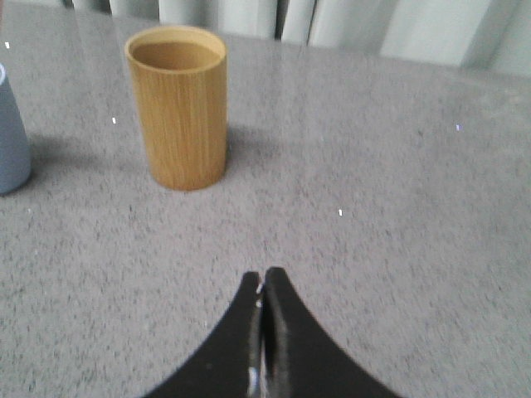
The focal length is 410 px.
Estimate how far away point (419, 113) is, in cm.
53.5
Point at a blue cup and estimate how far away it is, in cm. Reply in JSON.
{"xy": [15, 159], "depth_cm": 37.0}
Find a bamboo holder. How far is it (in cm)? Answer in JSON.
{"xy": [177, 62], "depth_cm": 37.5}
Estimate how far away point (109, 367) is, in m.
0.280
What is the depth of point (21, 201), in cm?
37.8
